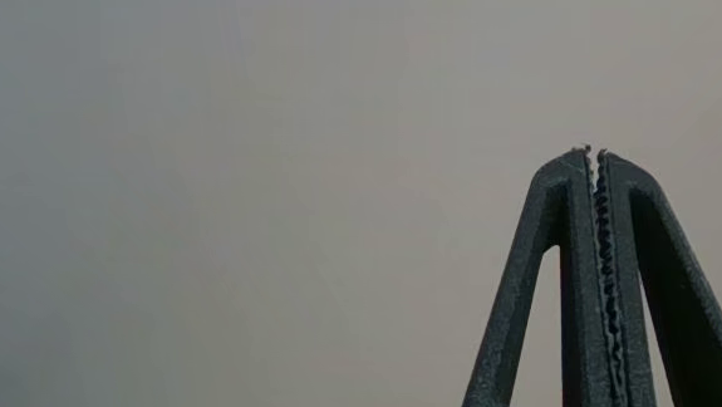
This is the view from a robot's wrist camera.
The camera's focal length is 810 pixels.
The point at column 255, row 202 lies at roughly 61.3 centimetres from the camera.
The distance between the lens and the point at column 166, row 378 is 73.3 centimetres.
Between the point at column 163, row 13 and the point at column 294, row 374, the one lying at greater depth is the point at column 294, row 374.
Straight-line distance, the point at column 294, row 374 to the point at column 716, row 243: 37.7 centimetres.
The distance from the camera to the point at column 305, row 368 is 71.7 centimetres.
